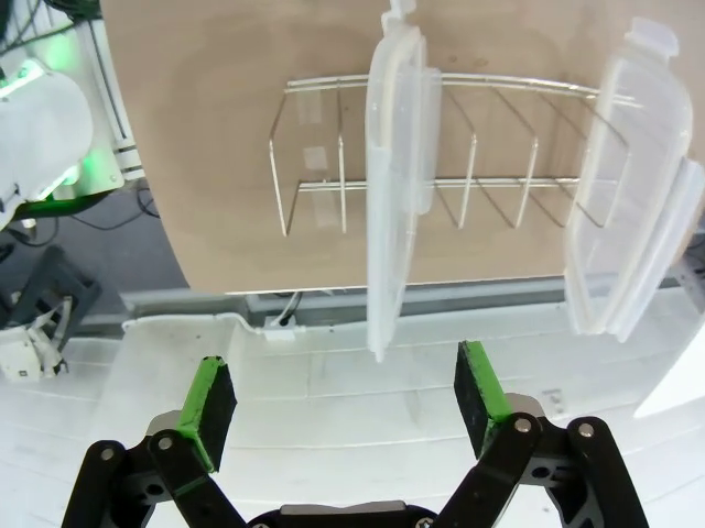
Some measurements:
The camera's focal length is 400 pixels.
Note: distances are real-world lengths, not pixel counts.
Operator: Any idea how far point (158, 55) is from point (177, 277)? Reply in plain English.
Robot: 1.565 m
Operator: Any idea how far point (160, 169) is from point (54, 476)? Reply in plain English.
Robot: 1.735 m
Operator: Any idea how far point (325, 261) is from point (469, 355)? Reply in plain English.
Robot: 0.273 m
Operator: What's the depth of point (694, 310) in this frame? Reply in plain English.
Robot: About 1.526 m.
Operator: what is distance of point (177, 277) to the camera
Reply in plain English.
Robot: Around 1.665 m.
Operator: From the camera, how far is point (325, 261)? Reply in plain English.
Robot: 0.387 m from the camera.
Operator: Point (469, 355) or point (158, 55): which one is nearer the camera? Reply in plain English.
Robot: Point (469, 355).
